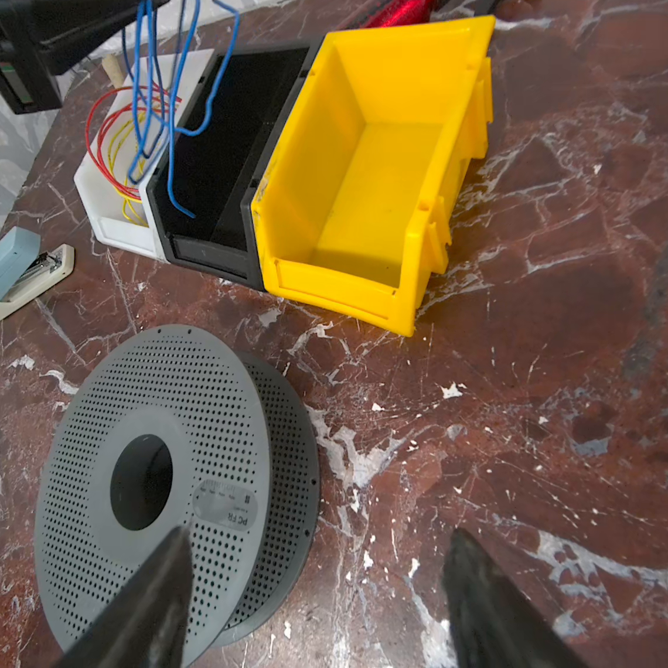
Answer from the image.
The gripper won't move. Which way, right or left in this image, does the grey spool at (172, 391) have to travel to get in line with it?
right

Which sideways direction is toward the label for the gripper, left or right?
left

If the grey spool were slid to the label, which way would it move in the image, down or up?
down

